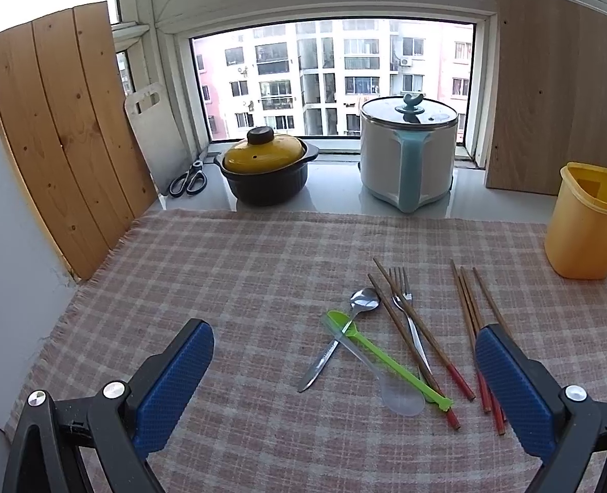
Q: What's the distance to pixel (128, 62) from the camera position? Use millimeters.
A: approx. 553 millimeters
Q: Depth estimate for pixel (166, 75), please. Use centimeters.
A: approx. 60.6 centimeters
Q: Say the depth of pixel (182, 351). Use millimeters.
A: approx. 91 millimeters
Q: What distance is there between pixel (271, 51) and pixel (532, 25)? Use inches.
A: approx. 21.0 inches
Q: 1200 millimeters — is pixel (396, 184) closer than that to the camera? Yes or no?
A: yes
